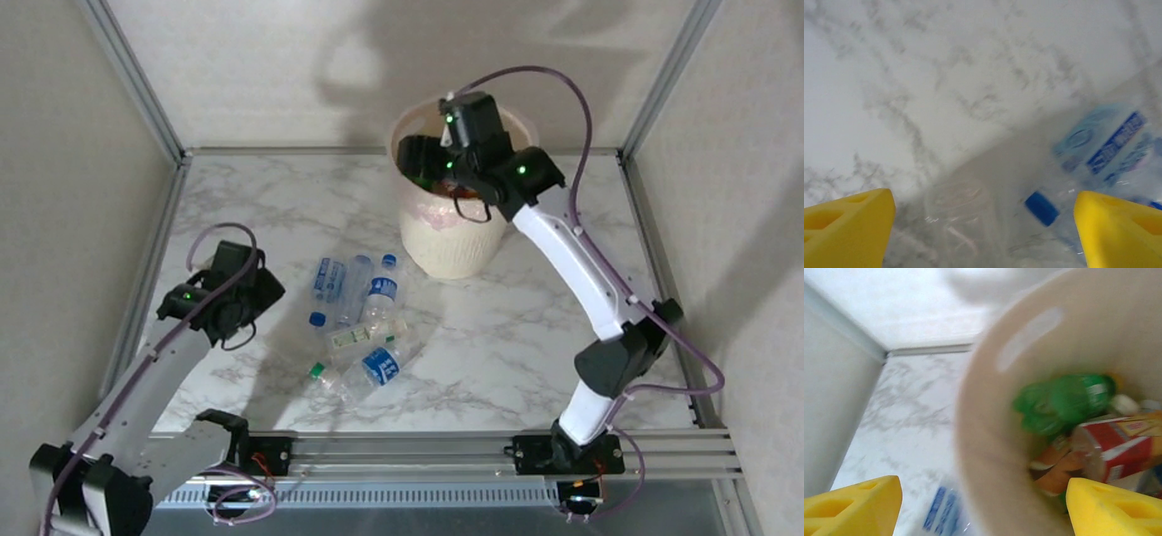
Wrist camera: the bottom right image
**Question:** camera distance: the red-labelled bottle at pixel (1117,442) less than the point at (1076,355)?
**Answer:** yes

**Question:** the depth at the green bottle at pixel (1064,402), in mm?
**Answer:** 235

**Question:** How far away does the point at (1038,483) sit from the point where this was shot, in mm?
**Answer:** 288

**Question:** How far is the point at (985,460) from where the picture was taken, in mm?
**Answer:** 190

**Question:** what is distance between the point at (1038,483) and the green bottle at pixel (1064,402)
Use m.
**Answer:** 0.119

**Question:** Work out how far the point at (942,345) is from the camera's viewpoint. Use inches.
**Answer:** 26.3

